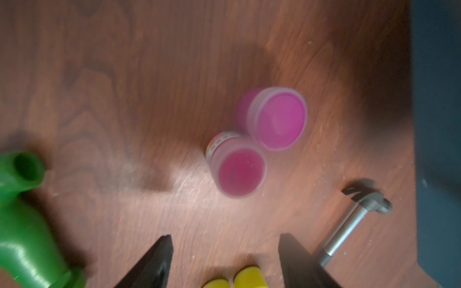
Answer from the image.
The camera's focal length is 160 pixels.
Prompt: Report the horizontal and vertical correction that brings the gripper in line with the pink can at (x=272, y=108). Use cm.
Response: It needs 2.5 centimeters right and 6.6 centimeters up.

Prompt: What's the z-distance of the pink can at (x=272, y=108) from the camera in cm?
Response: The camera is 8.7 centimeters from the pink can at (x=272, y=108).

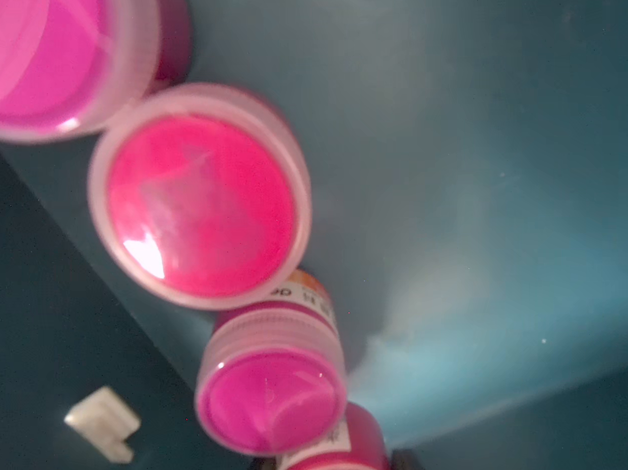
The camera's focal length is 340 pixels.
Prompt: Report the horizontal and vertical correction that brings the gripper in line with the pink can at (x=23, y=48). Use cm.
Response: It needs 4.0 centimeters left and 9.2 centimeters up.

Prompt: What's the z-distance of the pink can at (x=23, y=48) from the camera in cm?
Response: The camera is 4.3 centimeters from the pink can at (x=23, y=48).

